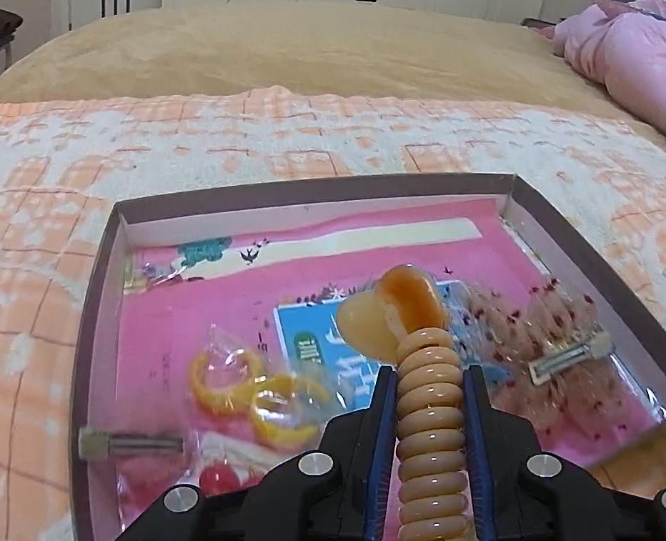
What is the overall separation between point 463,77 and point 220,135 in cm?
47.8

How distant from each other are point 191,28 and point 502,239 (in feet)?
3.199

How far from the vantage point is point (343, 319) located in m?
0.131

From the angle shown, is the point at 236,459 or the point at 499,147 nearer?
the point at 236,459

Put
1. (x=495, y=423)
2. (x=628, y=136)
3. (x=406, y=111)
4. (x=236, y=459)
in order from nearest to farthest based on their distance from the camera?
(x=495, y=423) → (x=236, y=459) → (x=406, y=111) → (x=628, y=136)

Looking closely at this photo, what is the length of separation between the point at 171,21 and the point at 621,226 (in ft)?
3.958

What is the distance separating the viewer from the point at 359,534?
0.060m

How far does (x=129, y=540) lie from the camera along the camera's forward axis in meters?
0.056

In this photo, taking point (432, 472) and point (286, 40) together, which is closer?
point (432, 472)

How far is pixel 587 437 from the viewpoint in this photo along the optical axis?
172mm

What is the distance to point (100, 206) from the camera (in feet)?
1.054

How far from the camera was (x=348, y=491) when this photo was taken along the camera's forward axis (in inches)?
2.80

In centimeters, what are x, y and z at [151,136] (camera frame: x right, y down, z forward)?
(-19.4, -13.6, 41.6)

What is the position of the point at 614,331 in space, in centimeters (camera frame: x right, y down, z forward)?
(17.7, 3.9, 23.7)

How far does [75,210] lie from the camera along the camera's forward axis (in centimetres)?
31.7

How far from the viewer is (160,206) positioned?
27.3 centimetres

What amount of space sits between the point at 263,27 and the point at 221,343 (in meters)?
0.937

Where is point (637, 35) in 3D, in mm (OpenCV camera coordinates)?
(602, -505, 656)

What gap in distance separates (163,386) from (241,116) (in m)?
0.336

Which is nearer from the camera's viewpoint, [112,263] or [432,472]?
[432,472]

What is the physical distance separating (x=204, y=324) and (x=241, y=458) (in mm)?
90

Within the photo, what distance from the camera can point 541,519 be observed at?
0.189 feet

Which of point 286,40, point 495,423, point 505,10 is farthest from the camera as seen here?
point 505,10
